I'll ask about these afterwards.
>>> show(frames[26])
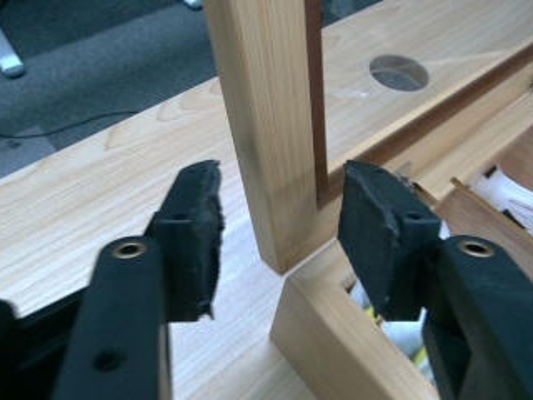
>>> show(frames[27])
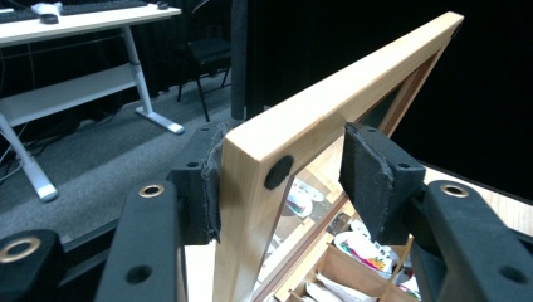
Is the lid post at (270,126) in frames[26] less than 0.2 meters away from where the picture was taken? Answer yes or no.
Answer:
Yes.
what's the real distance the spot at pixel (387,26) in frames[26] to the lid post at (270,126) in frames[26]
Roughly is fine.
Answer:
Roughly 0.32 meters.
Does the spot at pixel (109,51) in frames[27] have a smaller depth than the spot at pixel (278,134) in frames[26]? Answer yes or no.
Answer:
No.
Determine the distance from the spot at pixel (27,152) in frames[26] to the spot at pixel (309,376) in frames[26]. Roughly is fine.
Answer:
Roughly 1.20 meters.
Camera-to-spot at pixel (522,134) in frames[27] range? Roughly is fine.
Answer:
Roughly 0.54 meters.
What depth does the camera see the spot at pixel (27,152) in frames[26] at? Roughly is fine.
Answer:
Roughly 1.07 meters.
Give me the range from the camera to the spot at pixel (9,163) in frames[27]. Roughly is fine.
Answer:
Roughly 1.54 meters.
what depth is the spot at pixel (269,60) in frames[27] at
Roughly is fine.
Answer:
Roughly 1.39 meters.
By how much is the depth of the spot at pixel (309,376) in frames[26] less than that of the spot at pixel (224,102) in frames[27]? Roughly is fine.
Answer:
2.03 meters.
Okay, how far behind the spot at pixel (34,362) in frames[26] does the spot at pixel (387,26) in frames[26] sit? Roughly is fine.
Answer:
Roughly 0.29 meters.
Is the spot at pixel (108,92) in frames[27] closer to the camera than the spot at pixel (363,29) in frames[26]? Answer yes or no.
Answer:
No.
